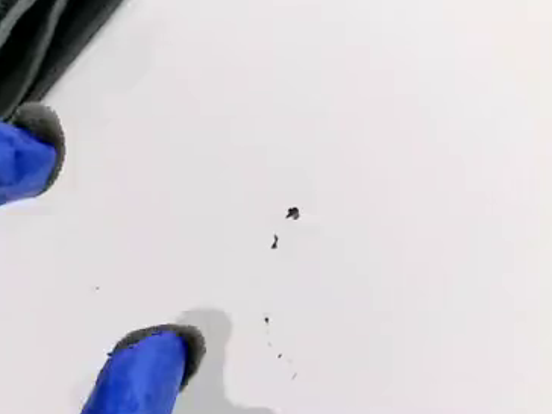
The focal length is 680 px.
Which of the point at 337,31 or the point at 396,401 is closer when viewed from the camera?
the point at 396,401

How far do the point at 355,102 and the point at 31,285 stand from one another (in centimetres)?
11.1

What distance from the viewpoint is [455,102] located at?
157 millimetres

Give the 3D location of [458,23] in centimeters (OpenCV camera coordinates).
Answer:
(4.2, -4.2, 16.7)

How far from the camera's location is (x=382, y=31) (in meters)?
0.178

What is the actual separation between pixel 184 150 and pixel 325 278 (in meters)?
0.065

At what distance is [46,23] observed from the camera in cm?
24.5

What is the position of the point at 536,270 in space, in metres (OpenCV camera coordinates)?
(0.049, 0.012, 0.132)

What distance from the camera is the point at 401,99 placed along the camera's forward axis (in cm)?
16.5

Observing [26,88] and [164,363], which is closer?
[164,363]

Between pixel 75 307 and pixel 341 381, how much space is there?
8.7 cm

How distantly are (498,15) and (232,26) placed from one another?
0.259 ft

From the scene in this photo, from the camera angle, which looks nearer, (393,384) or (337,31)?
(393,384)

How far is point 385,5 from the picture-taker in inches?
7.13

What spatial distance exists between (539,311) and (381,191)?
44 millimetres

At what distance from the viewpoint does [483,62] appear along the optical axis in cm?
15.8

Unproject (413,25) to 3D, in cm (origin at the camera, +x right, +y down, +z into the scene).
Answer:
(3.3, -4.4, 17.3)

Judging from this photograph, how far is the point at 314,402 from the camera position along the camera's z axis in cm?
14.1

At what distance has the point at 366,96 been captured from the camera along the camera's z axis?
0.171m

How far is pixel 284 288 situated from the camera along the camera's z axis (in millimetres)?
158

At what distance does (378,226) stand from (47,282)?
0.104m
